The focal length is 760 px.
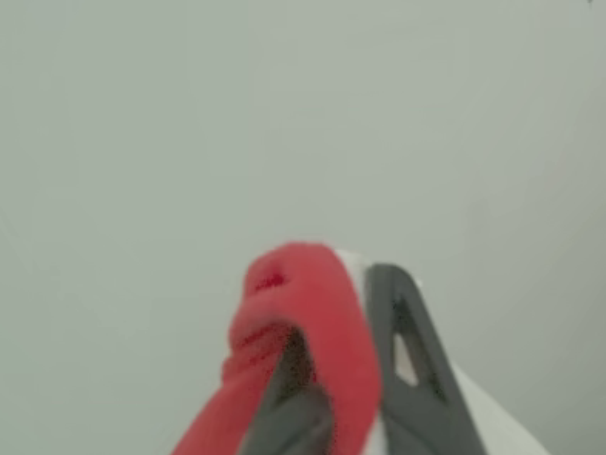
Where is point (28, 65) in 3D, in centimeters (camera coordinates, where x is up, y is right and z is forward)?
(8.1, -13.7, 38.3)

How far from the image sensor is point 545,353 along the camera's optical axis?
460mm

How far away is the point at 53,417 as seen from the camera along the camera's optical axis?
0.458 metres

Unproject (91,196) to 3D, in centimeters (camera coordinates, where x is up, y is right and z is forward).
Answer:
(1.7, -11.2, 40.8)

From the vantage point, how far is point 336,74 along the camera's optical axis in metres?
0.390

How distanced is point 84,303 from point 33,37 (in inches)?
5.76

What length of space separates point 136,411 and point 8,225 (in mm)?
133

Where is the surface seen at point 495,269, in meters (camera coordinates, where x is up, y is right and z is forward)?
(-0.024, 0.112, 0.436)

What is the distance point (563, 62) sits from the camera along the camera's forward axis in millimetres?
393

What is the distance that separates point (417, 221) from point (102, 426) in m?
0.225

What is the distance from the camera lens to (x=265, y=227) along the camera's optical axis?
419 mm

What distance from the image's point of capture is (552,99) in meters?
0.400

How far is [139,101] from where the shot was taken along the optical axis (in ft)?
1.284

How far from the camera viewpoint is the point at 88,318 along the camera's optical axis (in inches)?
17.11

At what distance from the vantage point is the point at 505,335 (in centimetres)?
45.4

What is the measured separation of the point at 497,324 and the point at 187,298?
0.183m
